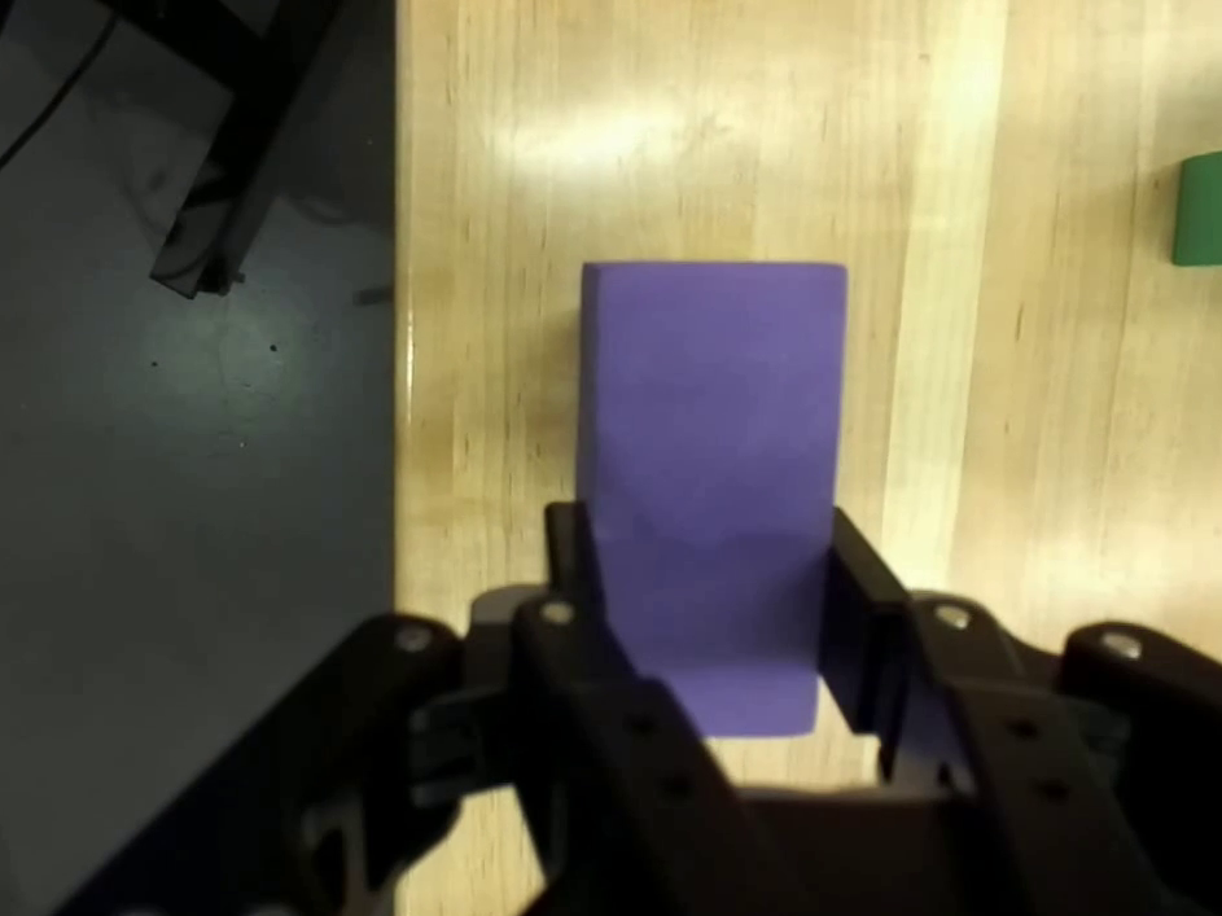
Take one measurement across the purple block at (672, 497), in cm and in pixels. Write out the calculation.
True span ≈ 4.0 cm
Edges: (577, 494), (832, 504)
Span in pixels = sqrt((832 - 577)^2 + (504 - 494)^2) = 255 px
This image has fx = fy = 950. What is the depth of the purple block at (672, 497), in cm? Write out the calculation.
Distance from the camera = focal length * true span / span in pixels = 950 * 4.0 / 255 = 14.9 cm
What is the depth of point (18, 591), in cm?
138.6
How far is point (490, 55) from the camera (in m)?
0.33
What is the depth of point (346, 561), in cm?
138.6
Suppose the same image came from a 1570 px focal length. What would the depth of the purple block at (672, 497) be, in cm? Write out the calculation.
Distance from the camera = focal length * true span / span in pixels = 1570 * 4.0 / 255 = 24.6 cm
